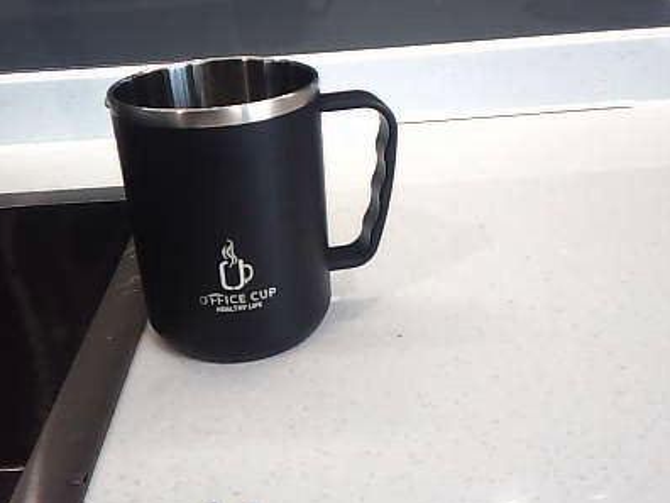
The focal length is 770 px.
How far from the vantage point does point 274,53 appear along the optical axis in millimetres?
592

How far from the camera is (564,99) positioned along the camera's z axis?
602 mm

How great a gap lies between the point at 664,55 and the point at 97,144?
0.438 meters

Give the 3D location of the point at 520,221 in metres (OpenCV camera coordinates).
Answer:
(0.103, -0.017, 0.435)

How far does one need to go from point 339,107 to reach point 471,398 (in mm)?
126

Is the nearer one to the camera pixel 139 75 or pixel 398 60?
pixel 139 75

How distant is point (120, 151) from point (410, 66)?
1.103 feet

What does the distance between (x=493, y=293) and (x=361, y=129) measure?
0.266m

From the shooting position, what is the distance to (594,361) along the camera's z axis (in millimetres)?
313

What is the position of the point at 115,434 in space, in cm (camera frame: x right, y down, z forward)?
(-8.1, 6.7, 28.3)

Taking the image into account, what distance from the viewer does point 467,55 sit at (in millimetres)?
584

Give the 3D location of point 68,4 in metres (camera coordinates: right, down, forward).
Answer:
(-0.199, -0.185, 0.568)

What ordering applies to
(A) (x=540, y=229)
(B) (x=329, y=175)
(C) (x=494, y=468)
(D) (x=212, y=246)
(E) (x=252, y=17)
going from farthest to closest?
1. (E) (x=252, y=17)
2. (B) (x=329, y=175)
3. (A) (x=540, y=229)
4. (D) (x=212, y=246)
5. (C) (x=494, y=468)

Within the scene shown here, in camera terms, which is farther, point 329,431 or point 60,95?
point 60,95

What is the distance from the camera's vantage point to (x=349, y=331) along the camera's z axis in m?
0.339

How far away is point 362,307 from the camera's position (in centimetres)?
35.7

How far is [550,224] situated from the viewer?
42.8 cm

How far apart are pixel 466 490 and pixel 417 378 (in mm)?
62

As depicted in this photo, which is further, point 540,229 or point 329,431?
point 540,229

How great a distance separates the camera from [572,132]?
22.33 inches

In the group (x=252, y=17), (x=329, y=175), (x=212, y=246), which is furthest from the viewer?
(x=252, y=17)

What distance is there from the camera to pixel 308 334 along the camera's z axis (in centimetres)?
33.3

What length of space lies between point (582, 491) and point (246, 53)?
43.6cm
